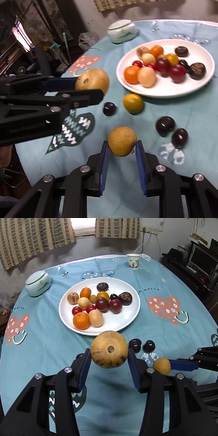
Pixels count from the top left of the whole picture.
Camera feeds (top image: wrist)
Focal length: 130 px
<question>Is the breadth of the yellow-orange fruit at x=133, y=103 smaller than 20 millimeters? Reply YES or NO.</question>
<answer>NO</answer>
<question>Determine whether the small dark fruit at x=109, y=109 is wider than 20 millimeters. Reply YES or NO.</question>
<answer>YES</answer>
<question>Please give distance of the small dark fruit at x=109, y=109 from the yellow-orange fruit at x=133, y=103.</question>
<answer>They're about 58 millimeters apart.</answer>
<question>Quick one: is the small yellow-brown fruit at x=122, y=141 under 50 millimeters wide? Reply YES or NO.</question>
<answer>YES</answer>
<question>If I'm looking through this camera, how far away is the yellow-orange fruit at x=133, y=103?</question>
<answer>I'd estimate 247 millimeters.</answer>
<question>At what distance from the camera does the small yellow-brown fruit at x=122, y=141 appear?</question>
<answer>About 109 millimeters.</answer>
